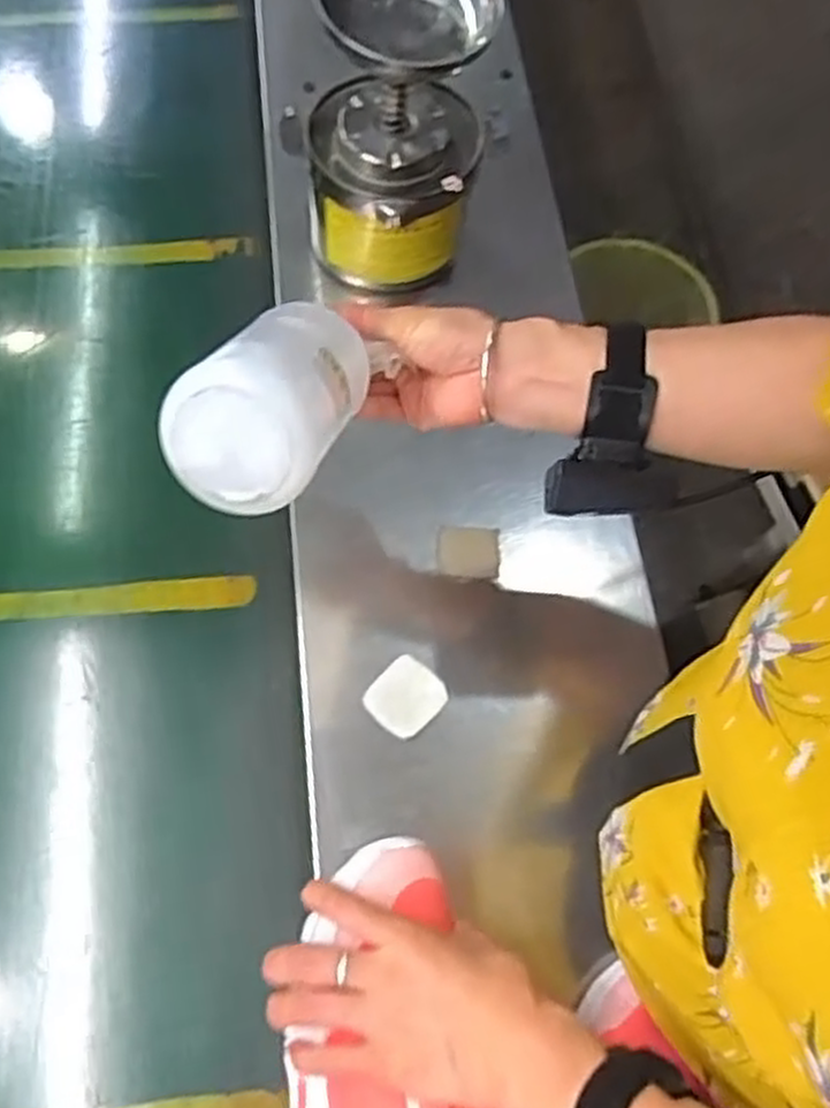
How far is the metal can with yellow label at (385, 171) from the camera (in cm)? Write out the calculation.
Edge pixels: (391, 77), (391, 295)
Real size ≈ 18.8 cm
Size in pixels = 295 - 77 = 218 px
Focal length ≈ 880 px
Distance = focal length × real size / size in pixels = 880 × 18.8 / 218 = 75.9 cm
